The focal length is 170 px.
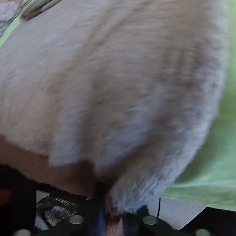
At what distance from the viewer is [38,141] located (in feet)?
0.40

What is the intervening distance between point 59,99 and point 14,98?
0.235 feet

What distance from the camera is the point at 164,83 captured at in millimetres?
82

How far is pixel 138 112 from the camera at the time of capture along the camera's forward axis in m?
0.09

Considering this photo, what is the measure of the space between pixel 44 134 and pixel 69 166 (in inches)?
1.22

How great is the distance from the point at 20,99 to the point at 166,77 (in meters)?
0.13

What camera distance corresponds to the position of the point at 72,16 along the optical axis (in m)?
0.18

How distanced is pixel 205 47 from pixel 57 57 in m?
0.12

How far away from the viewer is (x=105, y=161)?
0.09 metres

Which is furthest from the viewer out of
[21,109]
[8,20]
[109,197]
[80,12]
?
[8,20]

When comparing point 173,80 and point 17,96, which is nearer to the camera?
point 173,80

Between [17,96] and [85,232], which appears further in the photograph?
[17,96]

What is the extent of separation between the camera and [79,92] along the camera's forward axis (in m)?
0.10

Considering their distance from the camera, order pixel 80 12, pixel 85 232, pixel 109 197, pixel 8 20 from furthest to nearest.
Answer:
pixel 8 20
pixel 80 12
pixel 109 197
pixel 85 232

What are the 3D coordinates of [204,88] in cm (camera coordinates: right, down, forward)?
(4.1, -1.5, 7.4)

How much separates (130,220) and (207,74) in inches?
3.26

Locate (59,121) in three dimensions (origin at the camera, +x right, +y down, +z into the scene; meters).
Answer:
(-0.038, 0.002, 0.108)

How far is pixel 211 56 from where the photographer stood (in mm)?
73

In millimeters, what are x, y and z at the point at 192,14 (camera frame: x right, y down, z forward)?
(48, -68, 88)

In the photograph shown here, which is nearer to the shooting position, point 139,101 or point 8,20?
point 139,101

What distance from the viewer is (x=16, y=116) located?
0.464 ft

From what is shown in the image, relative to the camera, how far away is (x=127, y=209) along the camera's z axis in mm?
82

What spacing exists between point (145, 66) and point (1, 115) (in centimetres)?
16.1
